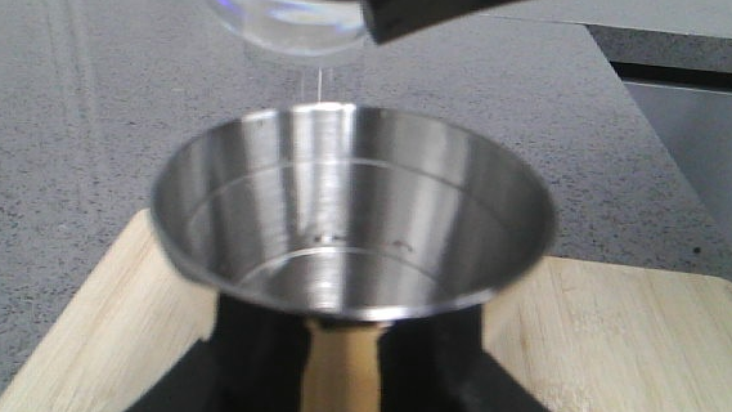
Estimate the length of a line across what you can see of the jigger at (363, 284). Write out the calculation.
Physical span ≈ 4.2 cm
Opposite edges: (211, 347), (552, 206)
Apparent span = √((552 - 211)² + (347 - 206)²) = 369 px
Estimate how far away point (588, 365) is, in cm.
24.0
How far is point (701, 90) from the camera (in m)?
0.711
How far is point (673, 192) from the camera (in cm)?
38.9
